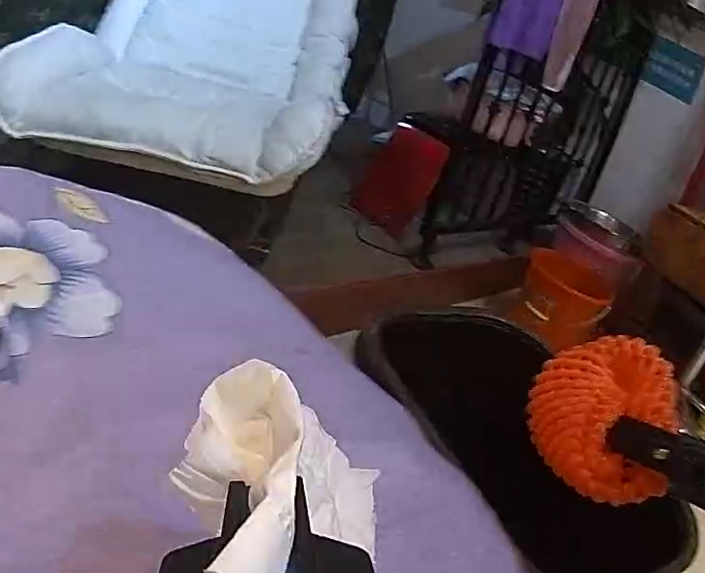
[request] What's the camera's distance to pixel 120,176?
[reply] 151 cm
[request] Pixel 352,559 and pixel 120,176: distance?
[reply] 159 cm
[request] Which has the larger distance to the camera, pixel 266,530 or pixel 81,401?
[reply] pixel 81,401
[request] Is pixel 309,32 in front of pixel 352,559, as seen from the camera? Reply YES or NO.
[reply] NO
